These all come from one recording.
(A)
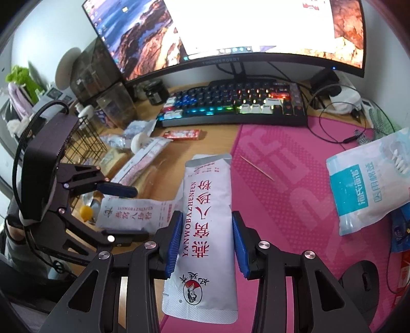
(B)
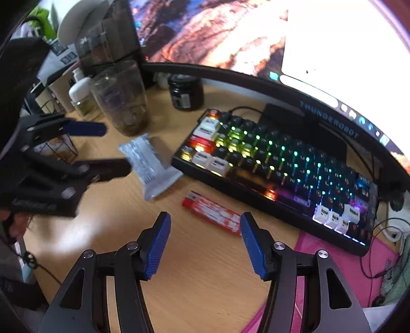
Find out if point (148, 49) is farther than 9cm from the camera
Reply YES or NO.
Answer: YES.
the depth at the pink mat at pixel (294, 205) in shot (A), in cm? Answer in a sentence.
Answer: The depth at the pink mat at pixel (294, 205) in shot (A) is 15.8cm.
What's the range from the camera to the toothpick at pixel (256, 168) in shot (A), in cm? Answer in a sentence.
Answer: From where the picture was taken, the toothpick at pixel (256, 168) in shot (A) is about 20.3cm away.
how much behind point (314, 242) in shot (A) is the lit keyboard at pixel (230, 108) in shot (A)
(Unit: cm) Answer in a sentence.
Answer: Along the optical axis, the lit keyboard at pixel (230, 108) in shot (A) is offset behind point (314, 242) in shot (A) by 13.6cm.
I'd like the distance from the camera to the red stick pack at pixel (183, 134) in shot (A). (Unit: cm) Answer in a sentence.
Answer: Measured from the camera, the red stick pack at pixel (183, 134) in shot (A) is 28.1cm away.
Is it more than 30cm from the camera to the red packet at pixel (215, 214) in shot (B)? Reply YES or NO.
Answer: NO.
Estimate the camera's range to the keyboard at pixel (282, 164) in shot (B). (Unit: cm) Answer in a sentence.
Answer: The keyboard at pixel (282, 164) in shot (B) appears at a camera distance of 17.3cm.
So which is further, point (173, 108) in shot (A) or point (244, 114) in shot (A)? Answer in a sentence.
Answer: Measured from the camera, the farther of point (173, 108) in shot (A) and point (244, 114) in shot (A) is point (173, 108) in shot (A).
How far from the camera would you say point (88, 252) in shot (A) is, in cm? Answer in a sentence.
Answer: Relative to the camera, point (88, 252) in shot (A) sits at a depth of 10.0cm.
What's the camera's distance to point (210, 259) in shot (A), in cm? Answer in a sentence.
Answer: The range from the camera to point (210, 259) in shot (A) is 8.7cm.
